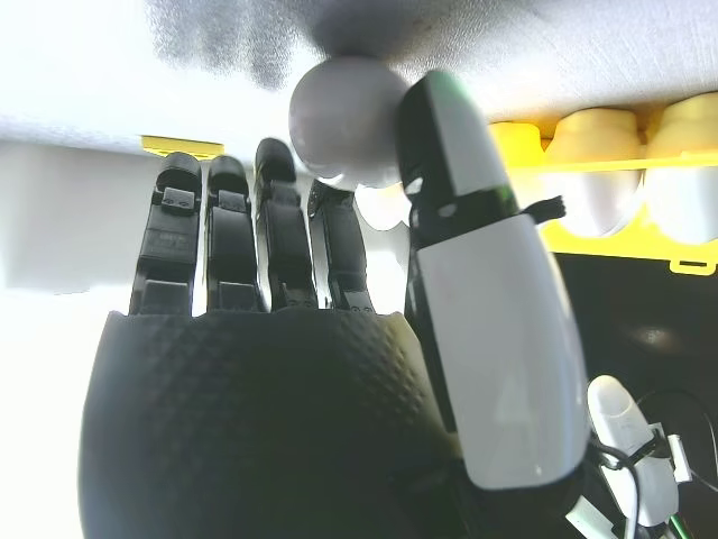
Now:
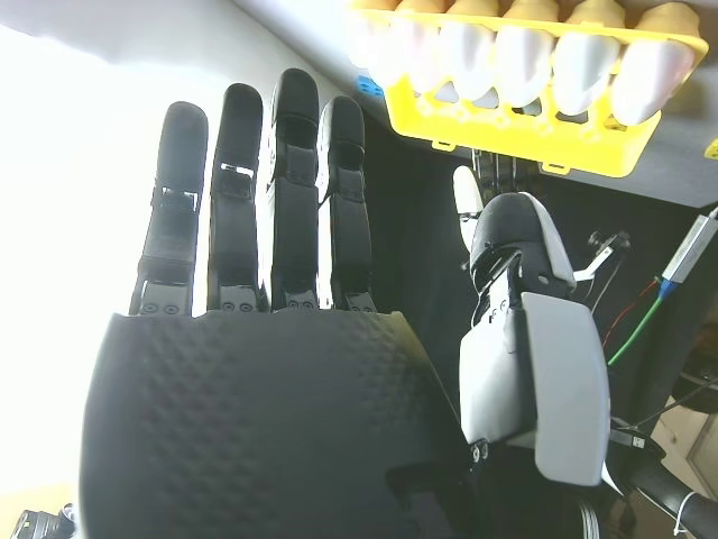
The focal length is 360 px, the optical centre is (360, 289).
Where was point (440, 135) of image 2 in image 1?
hidden
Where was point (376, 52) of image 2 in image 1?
[393, 211]
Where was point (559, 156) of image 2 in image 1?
[695, 252]
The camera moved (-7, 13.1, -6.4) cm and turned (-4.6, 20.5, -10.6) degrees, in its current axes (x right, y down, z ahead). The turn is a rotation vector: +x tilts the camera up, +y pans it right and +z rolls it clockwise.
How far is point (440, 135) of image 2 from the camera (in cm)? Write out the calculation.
Match in image 1: hidden, so can't triangulate
Depth by eye: about 43.5 cm
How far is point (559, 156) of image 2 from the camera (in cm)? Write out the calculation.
Match in image 1: (695, 252)
Lens distortion: too large to triangulate
Depth by eye: about 38.0 cm
